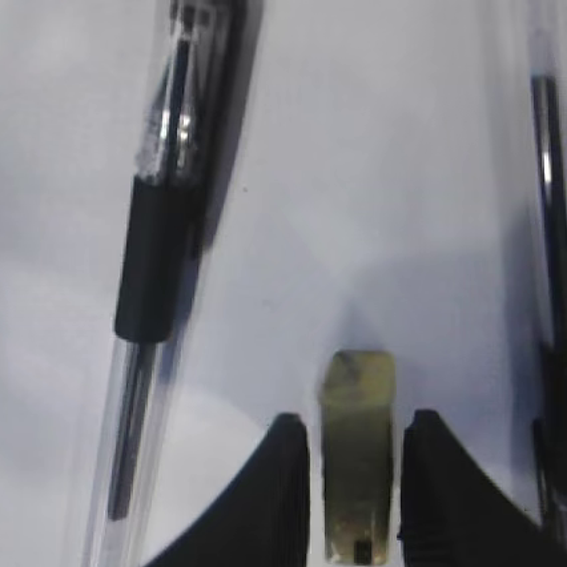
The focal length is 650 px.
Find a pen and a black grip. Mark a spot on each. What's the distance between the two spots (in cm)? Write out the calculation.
Pen: pixel (172, 172), depth ≈ 11.2 cm
Black grip: pixel (160, 212), depth ≈ 11.3 cm
Difference across the image ≈ 0.7 cm
Depth difference = 11.3 − 11.2 = 0.1 cm
Total distance = √(difference across the image² + depth difference²) = √(0.7² + 0.1²) = 0.7 cm
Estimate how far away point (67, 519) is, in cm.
14.7
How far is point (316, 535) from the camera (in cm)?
14.2
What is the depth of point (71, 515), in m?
0.146
